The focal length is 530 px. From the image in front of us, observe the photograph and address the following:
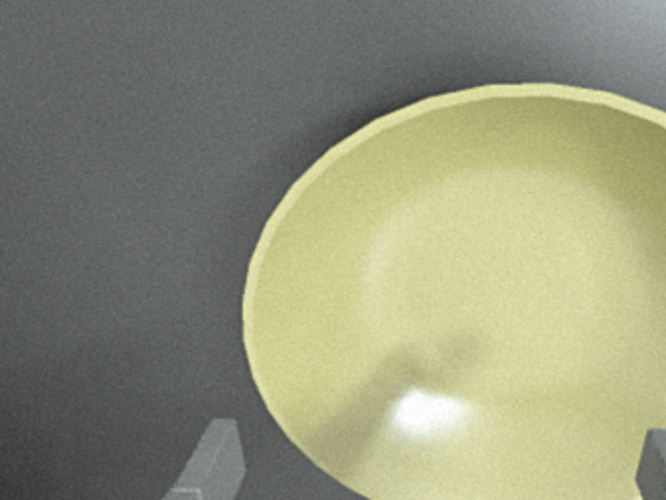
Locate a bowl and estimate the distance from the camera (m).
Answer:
(514, 305), 0.204 m

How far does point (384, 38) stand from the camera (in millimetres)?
174

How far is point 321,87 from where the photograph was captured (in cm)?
18.6

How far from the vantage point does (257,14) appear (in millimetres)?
180

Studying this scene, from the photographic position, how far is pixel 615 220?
17.5 centimetres

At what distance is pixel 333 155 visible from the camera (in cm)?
14.8

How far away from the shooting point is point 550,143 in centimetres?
15.8

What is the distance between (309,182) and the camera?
6.05 inches

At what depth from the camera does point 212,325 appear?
0.245 m
